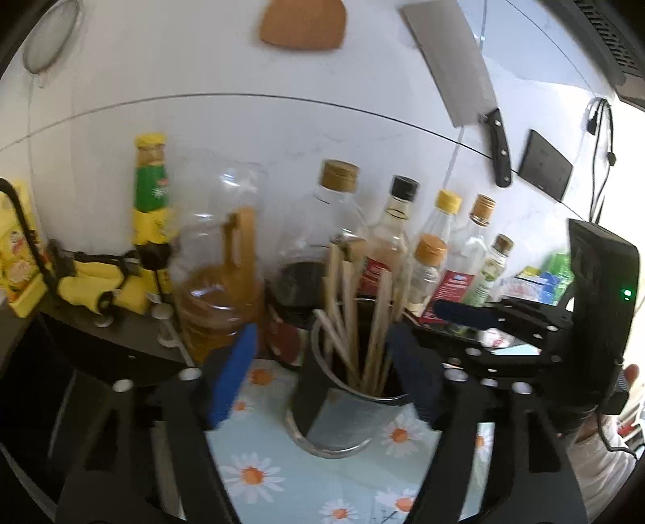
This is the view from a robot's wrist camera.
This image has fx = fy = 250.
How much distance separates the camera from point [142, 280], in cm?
34.0 centimeters
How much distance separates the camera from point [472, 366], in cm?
11.5 centimeters
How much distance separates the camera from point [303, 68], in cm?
21.7 centimeters
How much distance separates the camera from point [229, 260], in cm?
23.2 centimeters
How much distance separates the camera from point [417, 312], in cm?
28.7 centimeters
